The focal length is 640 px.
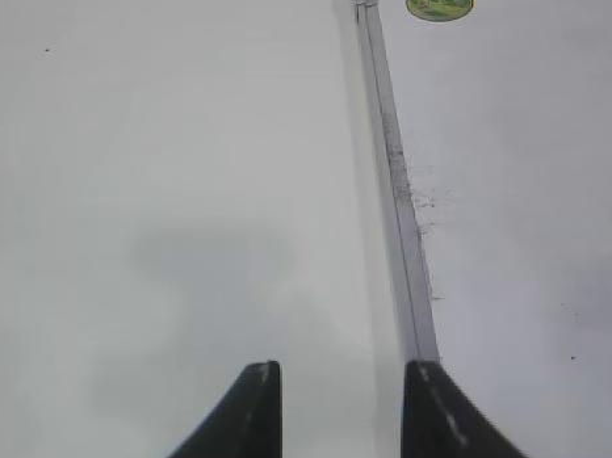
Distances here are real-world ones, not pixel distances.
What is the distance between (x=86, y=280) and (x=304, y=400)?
0.502ft

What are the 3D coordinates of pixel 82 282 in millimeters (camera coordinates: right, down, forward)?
(-131, 32, 386)

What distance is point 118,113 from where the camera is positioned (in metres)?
0.481

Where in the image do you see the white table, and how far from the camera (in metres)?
(146,181), 0.435 metres

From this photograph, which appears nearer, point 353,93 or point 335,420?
point 335,420

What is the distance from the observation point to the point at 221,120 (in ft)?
1.531

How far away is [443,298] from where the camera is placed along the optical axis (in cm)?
35.2

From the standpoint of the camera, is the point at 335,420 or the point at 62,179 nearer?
the point at 335,420

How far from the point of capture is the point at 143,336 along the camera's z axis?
0.358 m

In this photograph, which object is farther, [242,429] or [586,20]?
[586,20]

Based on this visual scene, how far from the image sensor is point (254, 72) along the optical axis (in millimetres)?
498

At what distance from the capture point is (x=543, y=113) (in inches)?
17.16

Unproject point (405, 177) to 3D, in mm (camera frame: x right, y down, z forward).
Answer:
(63, -33, 411)

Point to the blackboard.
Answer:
[566,206]

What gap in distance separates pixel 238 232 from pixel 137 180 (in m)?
0.086

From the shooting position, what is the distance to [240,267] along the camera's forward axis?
1.255 ft

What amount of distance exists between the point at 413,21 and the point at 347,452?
34.8 cm

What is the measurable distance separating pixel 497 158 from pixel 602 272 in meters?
0.101

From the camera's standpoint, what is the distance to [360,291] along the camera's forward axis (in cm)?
36.3
